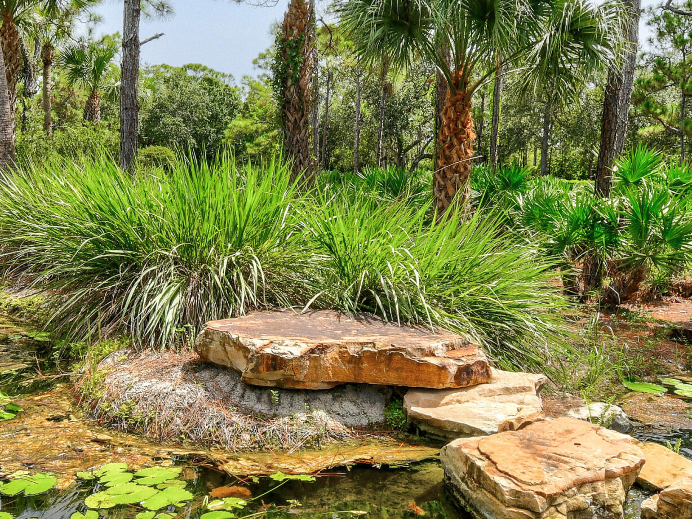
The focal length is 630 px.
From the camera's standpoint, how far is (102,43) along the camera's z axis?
23.0 meters

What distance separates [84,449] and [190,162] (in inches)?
105

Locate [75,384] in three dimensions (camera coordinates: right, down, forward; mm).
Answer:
(-1737, 782, 3865)

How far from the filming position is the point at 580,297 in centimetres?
718

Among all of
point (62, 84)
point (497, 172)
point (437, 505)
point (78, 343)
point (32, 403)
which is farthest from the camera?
point (62, 84)

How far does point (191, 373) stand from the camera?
147 inches

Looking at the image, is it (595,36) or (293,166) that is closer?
(595,36)

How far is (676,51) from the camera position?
64.8 feet

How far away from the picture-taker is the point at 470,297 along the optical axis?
4720 millimetres

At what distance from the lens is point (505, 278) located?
16.2ft

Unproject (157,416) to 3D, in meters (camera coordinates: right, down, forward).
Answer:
(-1.07, 0.86, 3.43)

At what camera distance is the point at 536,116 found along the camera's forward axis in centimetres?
2718

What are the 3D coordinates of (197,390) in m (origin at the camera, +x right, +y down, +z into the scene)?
(-0.88, 0.75, 3.57)

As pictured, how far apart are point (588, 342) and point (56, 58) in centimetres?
2280

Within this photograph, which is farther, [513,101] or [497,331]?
[513,101]

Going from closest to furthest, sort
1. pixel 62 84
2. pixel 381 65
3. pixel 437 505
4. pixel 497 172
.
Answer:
1. pixel 437 505
2. pixel 381 65
3. pixel 497 172
4. pixel 62 84

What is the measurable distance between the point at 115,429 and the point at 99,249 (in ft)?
5.93

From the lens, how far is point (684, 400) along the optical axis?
4629mm

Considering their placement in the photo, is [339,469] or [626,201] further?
[626,201]

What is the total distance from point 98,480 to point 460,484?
165 cm

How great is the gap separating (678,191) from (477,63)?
3099mm

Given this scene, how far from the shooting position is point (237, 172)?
513 centimetres

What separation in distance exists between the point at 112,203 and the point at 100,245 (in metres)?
0.34
